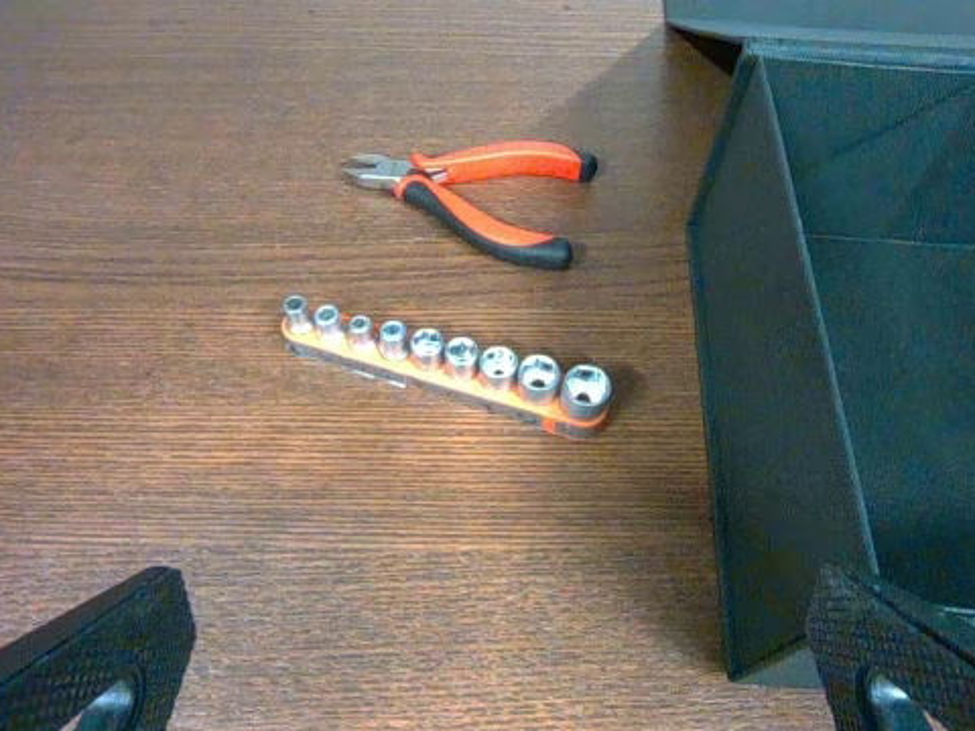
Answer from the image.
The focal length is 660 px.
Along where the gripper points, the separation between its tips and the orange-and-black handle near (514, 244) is 19 centimetres.
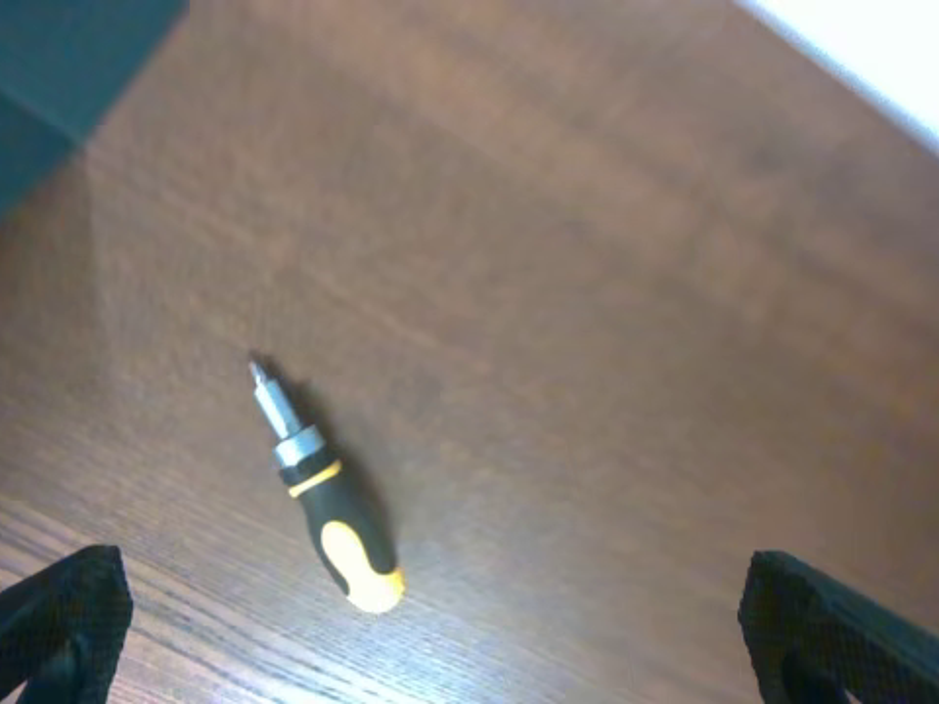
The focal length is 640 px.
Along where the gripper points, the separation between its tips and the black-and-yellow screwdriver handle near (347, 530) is 14 centimetres.
